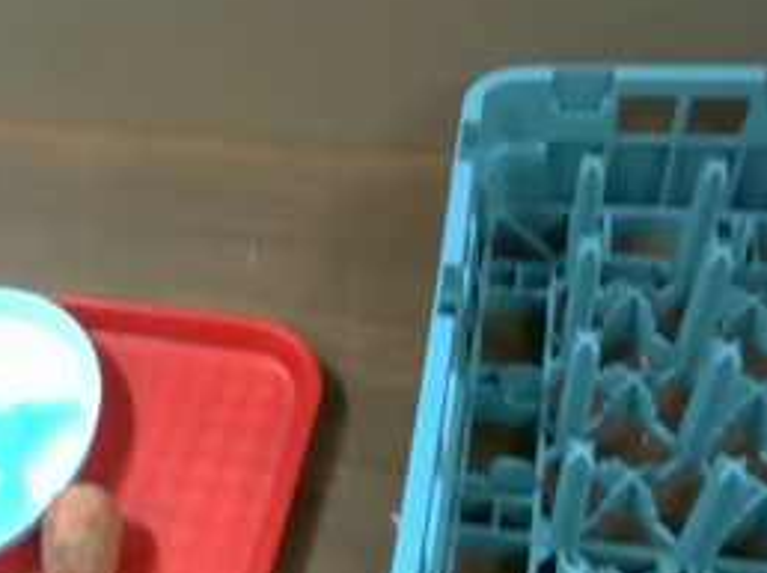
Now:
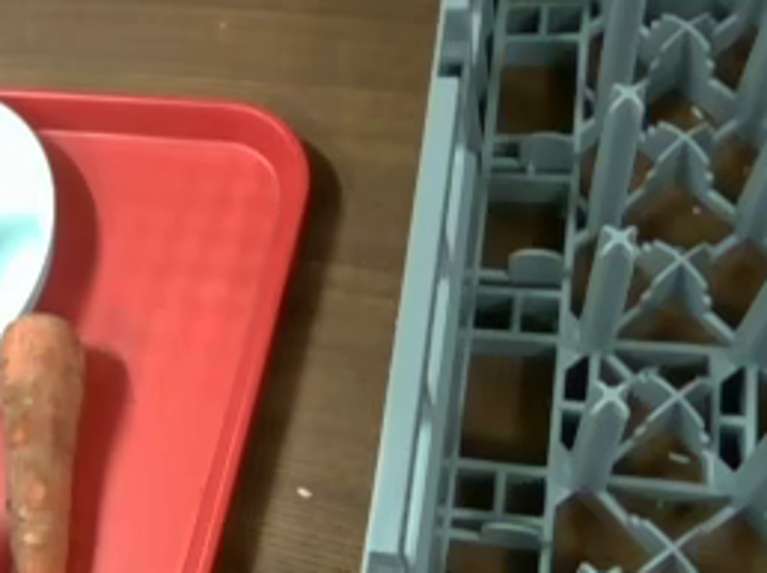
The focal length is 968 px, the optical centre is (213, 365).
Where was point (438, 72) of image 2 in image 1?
[437, 311]
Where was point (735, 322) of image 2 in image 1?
[678, 530]
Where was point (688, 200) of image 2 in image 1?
[637, 430]
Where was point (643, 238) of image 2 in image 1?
[601, 455]
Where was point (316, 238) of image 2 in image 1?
[325, 440]
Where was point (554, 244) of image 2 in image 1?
[528, 456]
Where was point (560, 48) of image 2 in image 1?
[532, 301]
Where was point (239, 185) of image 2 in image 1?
[260, 389]
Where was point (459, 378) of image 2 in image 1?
[447, 564]
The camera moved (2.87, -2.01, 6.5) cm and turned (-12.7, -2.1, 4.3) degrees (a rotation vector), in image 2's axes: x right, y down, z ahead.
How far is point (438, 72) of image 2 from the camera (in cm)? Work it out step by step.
In image 1: (437, 311)
Lens distortion: small
With the camera's turn undone = (437, 311) rotated by (12.7, 2.1, -4.3) degrees = (471, 69)
Disparity in x = 471 - 438 = 33 px
Pixels from centre = 471 - 213 = 258 px
Depth = (focal length * move right - pixels from centre * move ahead) / disparity = (968 * 2.87 - 258 * 6.5) / 33 = (2778.16 - 1677) / 33 = 1101.16 / 33 = 33.4 cm
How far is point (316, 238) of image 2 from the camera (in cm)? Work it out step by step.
In image 1: (325, 440)
Lens distortion: small
With the camera's turn undone = (325, 440) rotated by (12.7, 2.1, -4.3) degrees = (360, 214)
Disparity in x = 360 - 316 = 44 px
Pixels from centre = 360 - 213 = 147 px
Depth = (focal length * move right - pixels from centre * move ahead) / disparity = (968 * 2.87 - 147 * 6.5) / 44 = (2778.16 - 955.5) / 44 = 1822.66 / 44 = 41.4 cm
